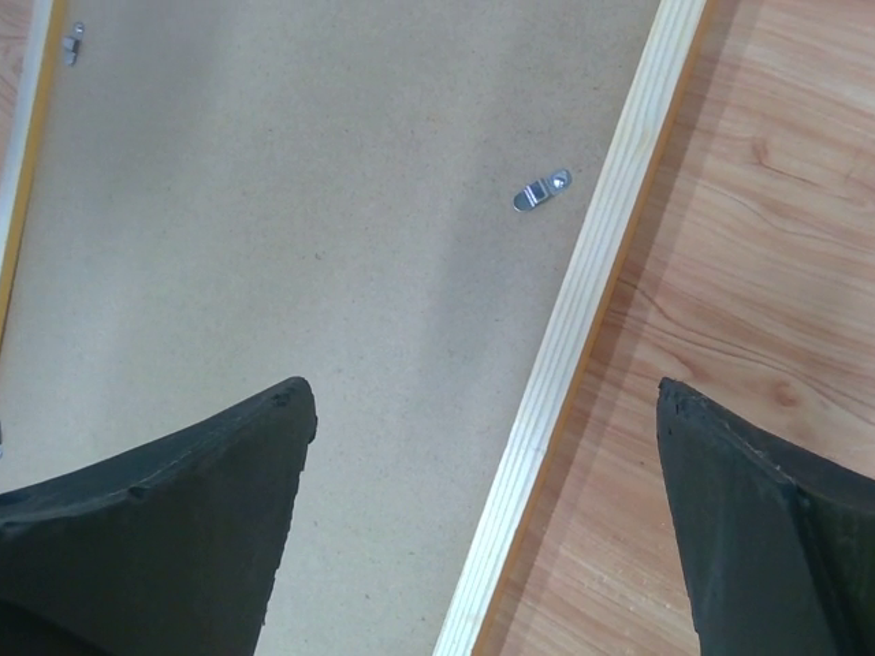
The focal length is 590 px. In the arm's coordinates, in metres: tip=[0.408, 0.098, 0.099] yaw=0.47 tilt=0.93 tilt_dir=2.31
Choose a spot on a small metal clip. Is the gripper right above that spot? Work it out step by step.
Small metal clip: pixel (548, 185)
Going straight down, the gripper lands at: (547, 376)
Error right in the image ≈ 0.000 m
Error up in the image ≈ 0.071 m
Image right, in the arm's axes = (cos(yaw), sin(yaw)) = (cos(0.47), sin(0.47)) = (0.892, 0.453)
Image up, in the arm's axes = (-sin(yaw), cos(yaw)) = (-0.453, 0.892)
Move = error right * image right + error up * image up = 0.000 * (0.892, 0.453) + 0.071 * (-0.453, 0.892) = (-0.032, 0.063) m
Goal = tip + move = (0.408, 0.098) + (-0.032, 0.063) = (0.376, 0.161) m
Distance to move = sqrt((-0.032)^2 + 0.063^2) = 0.071 m
Lined up (within 0.02 m)? 0.071 >= 0.02, so no
